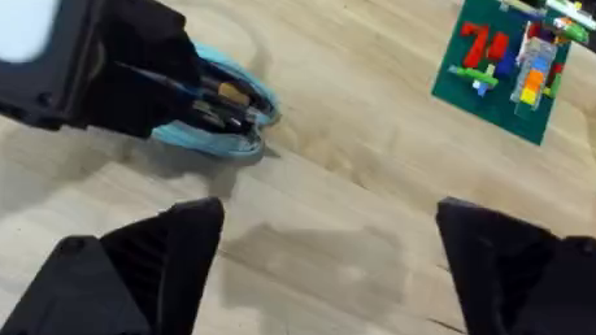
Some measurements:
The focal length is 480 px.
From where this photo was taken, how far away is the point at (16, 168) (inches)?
It's 19.6 inches away.
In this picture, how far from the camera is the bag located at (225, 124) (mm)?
500 millimeters from the camera.
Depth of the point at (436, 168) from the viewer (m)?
I'd say 0.562 meters.
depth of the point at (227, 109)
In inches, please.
It's 19.6 inches away.
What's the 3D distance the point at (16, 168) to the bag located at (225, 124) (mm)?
They're about 213 millimeters apart.
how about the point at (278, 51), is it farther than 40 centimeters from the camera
yes
